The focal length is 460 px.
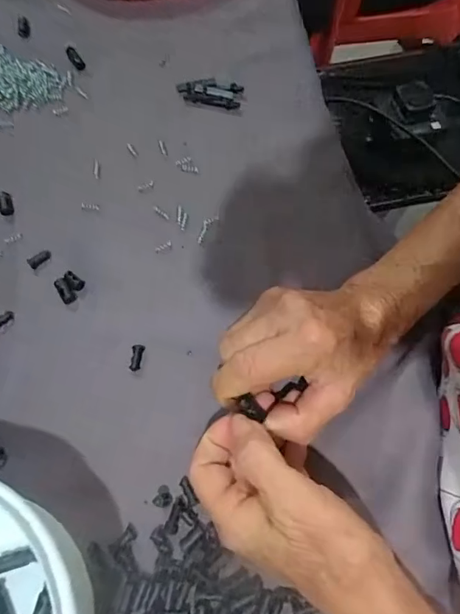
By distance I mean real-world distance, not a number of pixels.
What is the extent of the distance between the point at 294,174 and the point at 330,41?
1.692ft

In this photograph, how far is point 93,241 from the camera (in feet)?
1.153

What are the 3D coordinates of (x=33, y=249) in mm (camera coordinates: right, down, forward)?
(-149, -43, 348)

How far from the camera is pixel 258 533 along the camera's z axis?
0.715ft

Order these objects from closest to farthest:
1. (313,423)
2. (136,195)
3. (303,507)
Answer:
(303,507), (313,423), (136,195)

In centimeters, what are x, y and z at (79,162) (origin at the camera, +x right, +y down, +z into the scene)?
(-12.5, -11.9, 38.3)

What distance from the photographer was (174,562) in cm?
26.4

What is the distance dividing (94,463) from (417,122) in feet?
1.681

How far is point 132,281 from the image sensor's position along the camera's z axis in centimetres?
33.9

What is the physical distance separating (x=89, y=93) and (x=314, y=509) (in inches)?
14.86

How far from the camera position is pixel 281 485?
21.3 centimetres

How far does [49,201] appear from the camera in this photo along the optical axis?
365 mm

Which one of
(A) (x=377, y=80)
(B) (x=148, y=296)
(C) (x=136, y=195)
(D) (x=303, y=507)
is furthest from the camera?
(A) (x=377, y=80)

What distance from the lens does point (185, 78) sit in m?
0.411

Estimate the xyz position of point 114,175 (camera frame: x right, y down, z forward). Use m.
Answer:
(-0.094, -0.107, 0.376)

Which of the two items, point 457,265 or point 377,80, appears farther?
point 377,80

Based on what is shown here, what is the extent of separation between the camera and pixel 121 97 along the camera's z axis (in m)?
0.396

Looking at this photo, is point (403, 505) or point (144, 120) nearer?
point (403, 505)

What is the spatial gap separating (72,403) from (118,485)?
6.3 centimetres

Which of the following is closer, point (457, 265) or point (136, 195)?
point (457, 265)

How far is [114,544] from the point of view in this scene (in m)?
0.271

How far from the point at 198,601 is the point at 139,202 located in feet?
0.903

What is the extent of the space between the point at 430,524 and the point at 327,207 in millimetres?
239
